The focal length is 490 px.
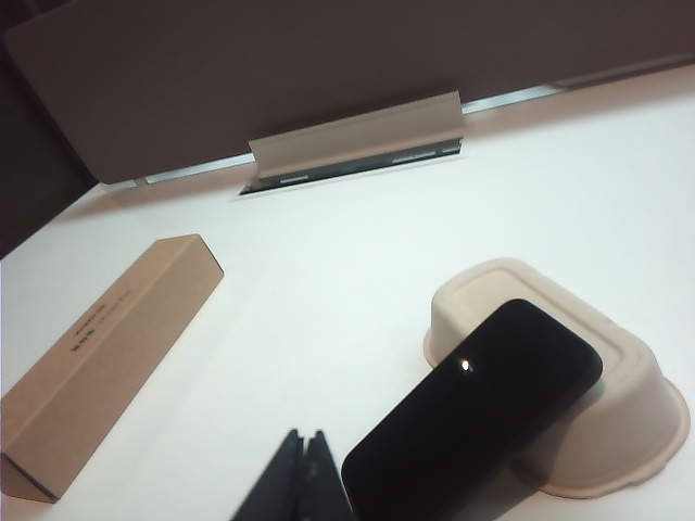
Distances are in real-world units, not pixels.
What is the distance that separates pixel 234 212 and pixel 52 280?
0.31 m

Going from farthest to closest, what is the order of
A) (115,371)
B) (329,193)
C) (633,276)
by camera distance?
(329,193)
(115,371)
(633,276)

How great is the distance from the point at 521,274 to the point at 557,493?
0.485 feet

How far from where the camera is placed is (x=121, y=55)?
85.3cm

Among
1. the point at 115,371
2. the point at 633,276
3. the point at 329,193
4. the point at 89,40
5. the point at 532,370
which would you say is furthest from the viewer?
the point at 89,40

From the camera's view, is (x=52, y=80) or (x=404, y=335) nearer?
(x=404, y=335)

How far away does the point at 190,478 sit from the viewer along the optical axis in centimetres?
37.6

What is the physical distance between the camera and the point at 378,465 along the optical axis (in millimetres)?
297

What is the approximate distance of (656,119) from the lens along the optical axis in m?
0.58

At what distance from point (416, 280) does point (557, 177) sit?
0.691 ft

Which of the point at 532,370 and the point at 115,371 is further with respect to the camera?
the point at 115,371

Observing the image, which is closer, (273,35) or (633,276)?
(633,276)

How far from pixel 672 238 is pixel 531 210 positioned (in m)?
0.13

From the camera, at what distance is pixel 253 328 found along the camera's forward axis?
0.51 m

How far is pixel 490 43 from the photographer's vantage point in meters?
0.70

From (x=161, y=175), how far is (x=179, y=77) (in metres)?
0.25

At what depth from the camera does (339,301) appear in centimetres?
49.7

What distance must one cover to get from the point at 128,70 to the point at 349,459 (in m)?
0.82

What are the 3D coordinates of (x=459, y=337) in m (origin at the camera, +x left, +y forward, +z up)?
(-0.072, 0.337, -0.053)

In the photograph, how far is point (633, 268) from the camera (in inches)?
15.85

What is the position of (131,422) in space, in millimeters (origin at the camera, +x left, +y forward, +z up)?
(201, 451, -149)

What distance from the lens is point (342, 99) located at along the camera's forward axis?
0.81 metres

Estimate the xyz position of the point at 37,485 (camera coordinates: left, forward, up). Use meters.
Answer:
(0.247, 0.385, -0.178)
